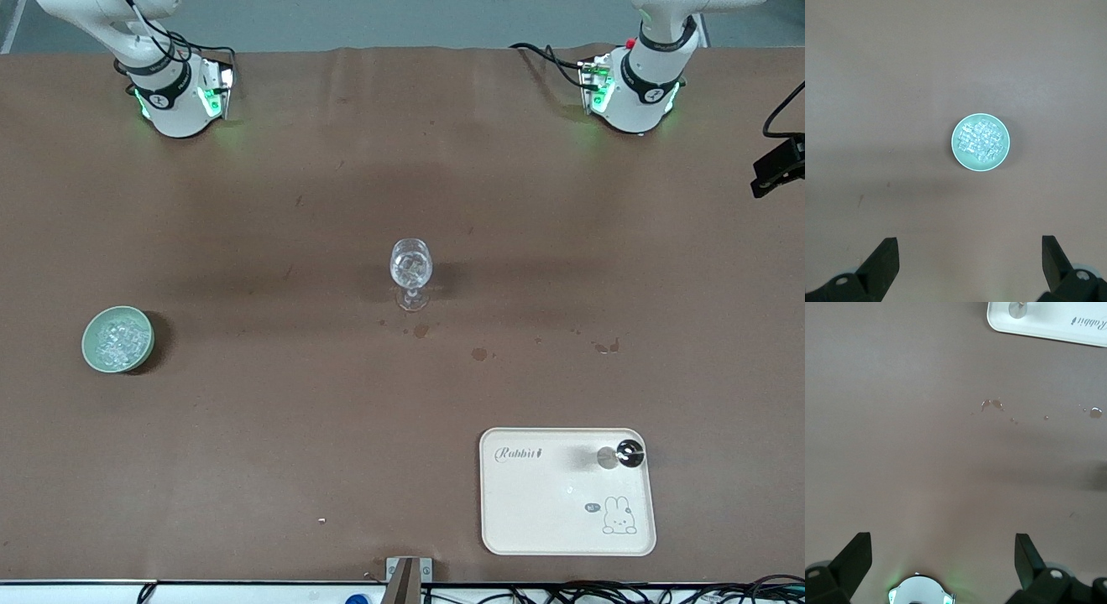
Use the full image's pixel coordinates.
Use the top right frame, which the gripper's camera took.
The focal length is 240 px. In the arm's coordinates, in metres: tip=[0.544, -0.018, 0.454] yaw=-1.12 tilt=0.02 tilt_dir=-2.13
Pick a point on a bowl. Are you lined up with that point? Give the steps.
Bowl: pixel (958, 154)
Spot straight below the gripper: (978, 153)
Gap right in the picture ~ -0.047 m
Gap up in the picture ~ -0.001 m
Picture right, in the arm's axes = (cos(yaw), sin(yaw)) = (cos(-1.12), sin(-1.12)) = (0.436, -0.900)
Picture up, in the arm's axes = (-sin(yaw), cos(yaw)) = (0.900, 0.436)
Move = gap right * picture right + gap up * picture up = -0.047 * (0.436, -0.900) + (-0.001) * (0.900, 0.436) = (-0.021, 0.042) m
Goal = tip + move = (0.544, -0.018) + (-0.021, 0.042) = (0.523, 0.024) m
Distance to move = sqrt((-0.021)**2 + 0.042**2) = 0.047 m
Lined up (within 0.02 m)? 0.047 >= 0.02, so no
